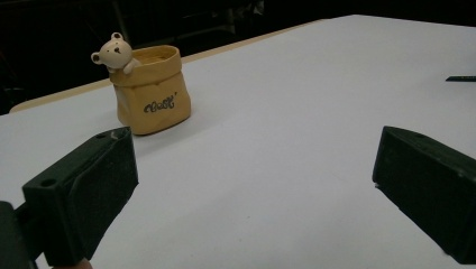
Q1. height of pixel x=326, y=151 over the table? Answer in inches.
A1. 0.0

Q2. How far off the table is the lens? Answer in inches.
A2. 6.0

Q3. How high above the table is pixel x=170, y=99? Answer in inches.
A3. 1.4

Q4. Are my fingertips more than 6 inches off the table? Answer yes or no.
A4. No.

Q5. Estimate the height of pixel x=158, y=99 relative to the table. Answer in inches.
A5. 1.6

